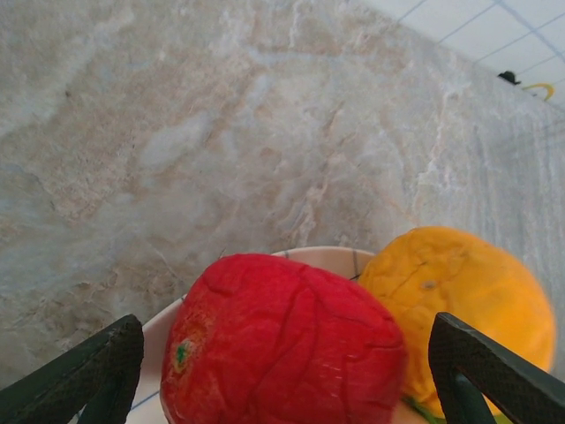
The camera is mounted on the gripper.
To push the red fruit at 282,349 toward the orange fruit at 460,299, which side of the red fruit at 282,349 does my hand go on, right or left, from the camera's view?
left
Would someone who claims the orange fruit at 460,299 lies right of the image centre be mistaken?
no
